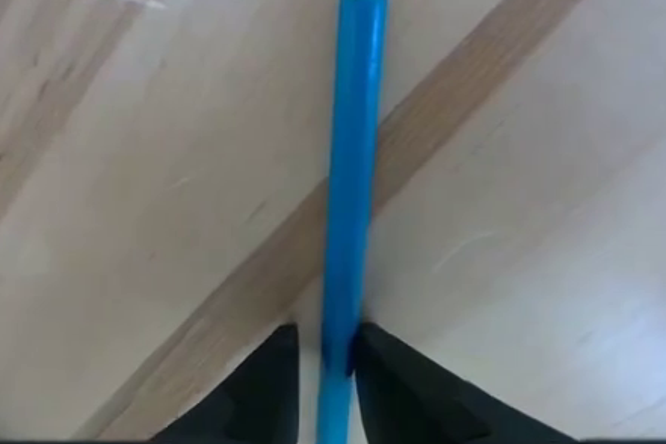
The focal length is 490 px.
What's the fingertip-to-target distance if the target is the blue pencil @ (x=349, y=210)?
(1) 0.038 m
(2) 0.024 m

(1)

